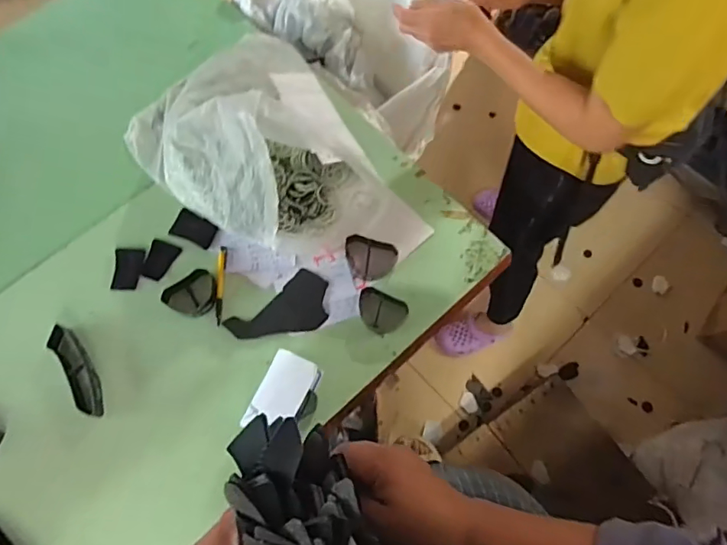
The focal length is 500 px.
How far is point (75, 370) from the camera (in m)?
0.779
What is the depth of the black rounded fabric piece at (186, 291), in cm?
82.5
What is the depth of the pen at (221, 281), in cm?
83.7
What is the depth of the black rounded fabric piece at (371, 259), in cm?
83.5
